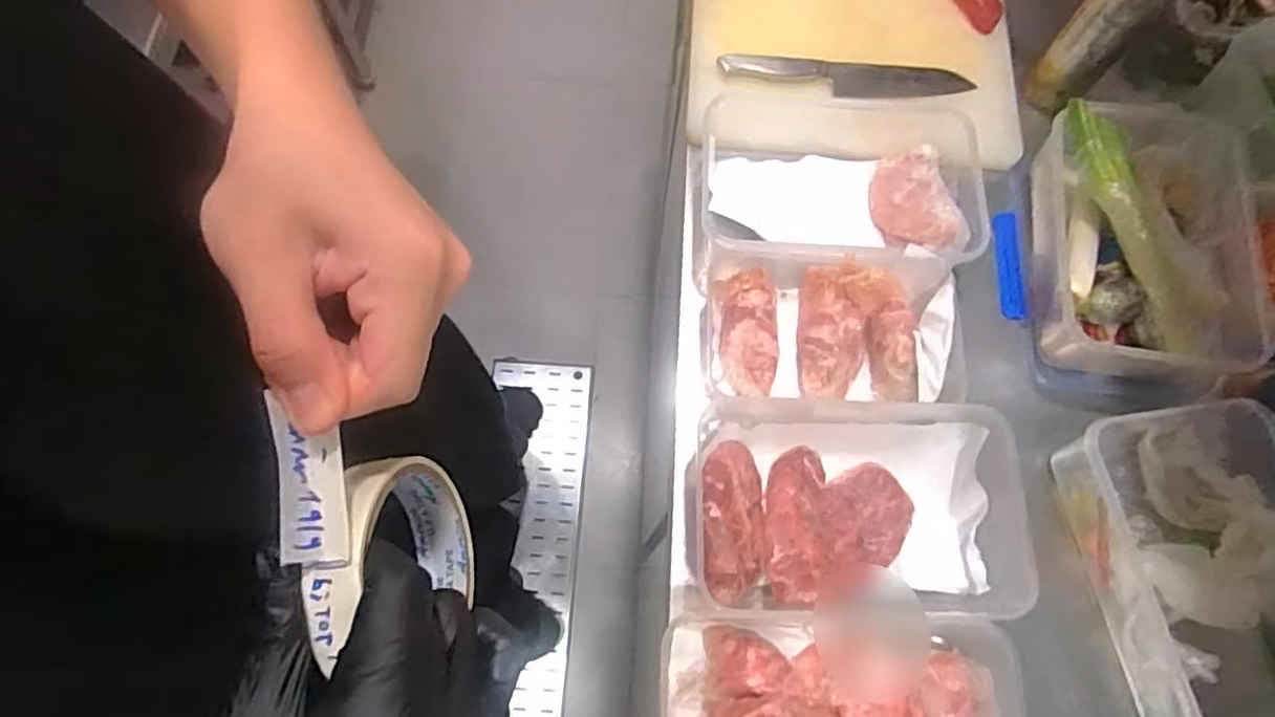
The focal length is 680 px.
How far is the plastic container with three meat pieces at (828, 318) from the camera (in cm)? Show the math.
Edges: (703, 322), (951, 330)
Physical size ~ 22.3 cm
Size in pixels = sqrt((951 - 703)**2 + (330 - 322)**2) = 248 px
Distance = focal length * physical size / size in pixels = 680 * 22.3 / 248 = 61.1 cm
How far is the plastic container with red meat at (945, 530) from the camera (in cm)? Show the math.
Edges: (684, 502), (1026, 510)
Physical size ~ 28.7 cm
Size in pixels = sqrt((1026 - 684)**2 + (510 - 502)**2) = 342 px
Distance = focal length * physical size / size in pixels = 680 * 28.7 / 342 = 57.1 cm
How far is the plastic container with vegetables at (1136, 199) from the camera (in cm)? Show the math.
Edges: (1153, 104), (1153, 376)
Physical size ~ 25.6 cm
Size in pixels = 376 - 104 = 272 px
Distance = focal length * physical size / size in pixels = 680 * 25.6 / 272 = 64.0 cm
